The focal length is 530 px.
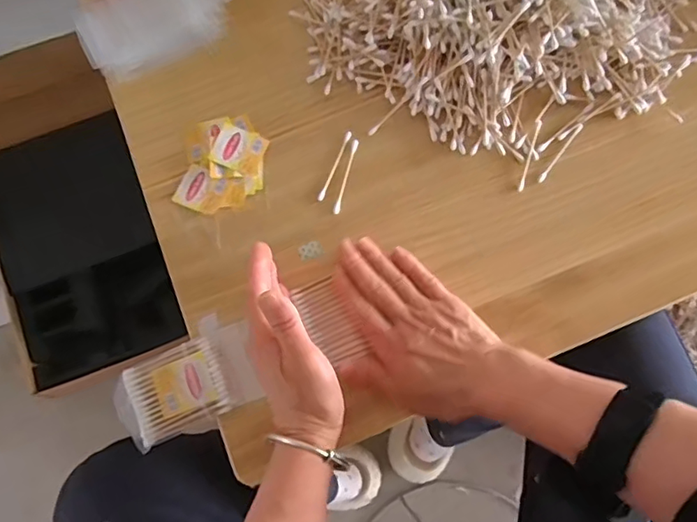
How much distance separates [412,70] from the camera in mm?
501

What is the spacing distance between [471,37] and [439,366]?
0.30 m

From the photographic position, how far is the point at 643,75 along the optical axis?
1.700ft

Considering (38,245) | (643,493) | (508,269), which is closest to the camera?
(643,493)

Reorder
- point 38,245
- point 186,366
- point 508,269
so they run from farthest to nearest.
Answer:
point 38,245, point 508,269, point 186,366

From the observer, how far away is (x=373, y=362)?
420 mm

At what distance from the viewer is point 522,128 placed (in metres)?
0.51

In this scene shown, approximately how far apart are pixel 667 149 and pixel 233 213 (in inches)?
16.30

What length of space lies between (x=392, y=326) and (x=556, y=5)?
334mm

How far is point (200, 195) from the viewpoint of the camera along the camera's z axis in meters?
0.48

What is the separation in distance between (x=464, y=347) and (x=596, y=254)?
0.17m

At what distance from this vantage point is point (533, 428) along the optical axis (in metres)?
0.35

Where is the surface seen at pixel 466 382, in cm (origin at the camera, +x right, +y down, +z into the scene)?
(8.5, 8.7, 37.8)

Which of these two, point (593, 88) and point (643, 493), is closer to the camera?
point (643, 493)

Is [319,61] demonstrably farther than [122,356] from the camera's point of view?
No

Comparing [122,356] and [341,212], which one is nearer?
[341,212]

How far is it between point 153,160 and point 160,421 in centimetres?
23.8

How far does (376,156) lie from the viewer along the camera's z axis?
0.50 m

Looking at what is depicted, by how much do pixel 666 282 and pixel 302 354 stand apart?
1.117 ft

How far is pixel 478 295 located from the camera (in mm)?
469

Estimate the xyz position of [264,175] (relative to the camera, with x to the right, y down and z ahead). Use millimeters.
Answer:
(-78, -79, 491)

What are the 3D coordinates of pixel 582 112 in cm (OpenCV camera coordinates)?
(22.8, -14.5, 51.5)

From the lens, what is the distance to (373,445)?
95.9cm
